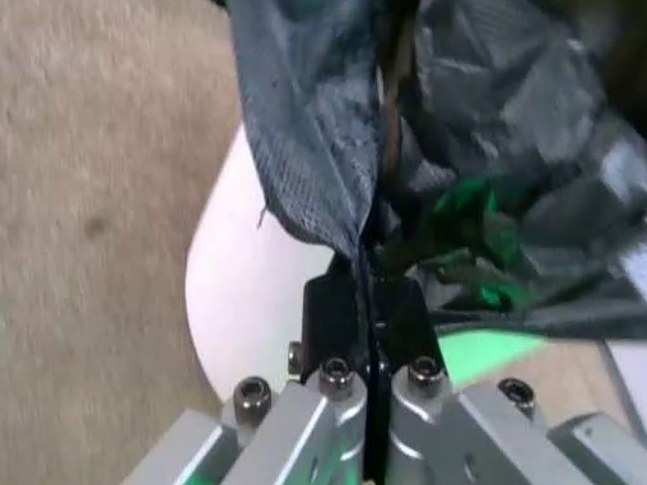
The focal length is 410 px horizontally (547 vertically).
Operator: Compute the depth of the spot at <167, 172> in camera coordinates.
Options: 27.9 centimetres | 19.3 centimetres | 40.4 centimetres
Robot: 40.4 centimetres
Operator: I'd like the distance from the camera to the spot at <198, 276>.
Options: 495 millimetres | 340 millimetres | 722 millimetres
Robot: 340 millimetres
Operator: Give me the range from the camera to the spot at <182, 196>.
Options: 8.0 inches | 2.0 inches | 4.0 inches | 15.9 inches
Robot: 15.9 inches
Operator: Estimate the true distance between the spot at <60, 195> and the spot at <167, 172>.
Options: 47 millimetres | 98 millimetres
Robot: 98 millimetres
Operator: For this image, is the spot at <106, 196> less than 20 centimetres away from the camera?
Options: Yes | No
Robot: No
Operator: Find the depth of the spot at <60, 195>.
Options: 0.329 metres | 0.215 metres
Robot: 0.329 metres
